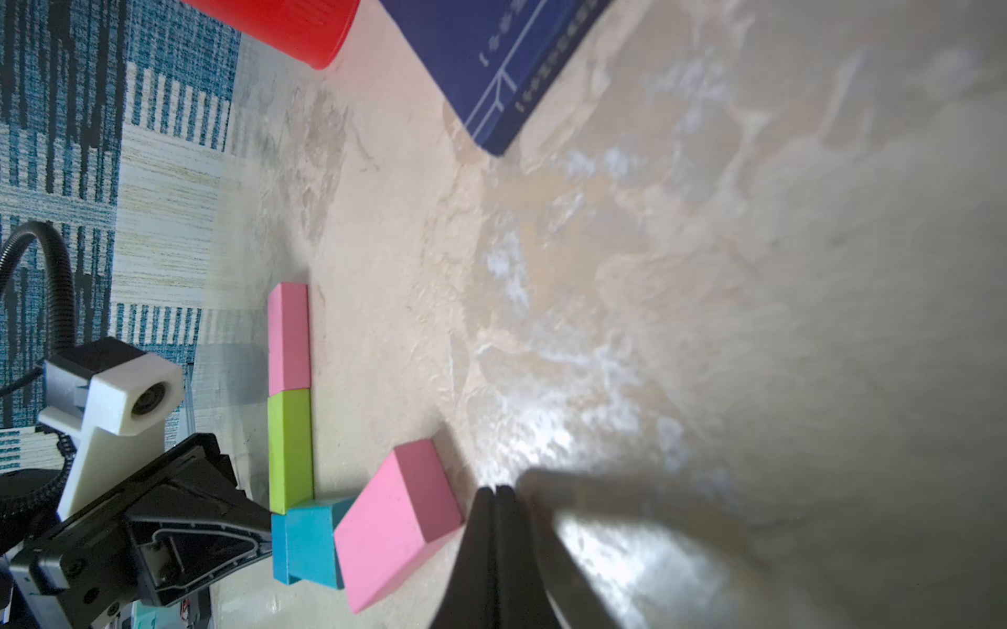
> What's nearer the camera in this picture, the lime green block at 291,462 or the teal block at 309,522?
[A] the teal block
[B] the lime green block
[A]
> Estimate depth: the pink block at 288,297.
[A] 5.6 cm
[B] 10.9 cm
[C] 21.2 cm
[C]
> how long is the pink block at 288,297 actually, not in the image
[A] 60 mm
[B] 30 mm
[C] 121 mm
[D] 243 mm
[A]
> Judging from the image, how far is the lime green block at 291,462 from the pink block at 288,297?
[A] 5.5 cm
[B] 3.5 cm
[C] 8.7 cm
[C]
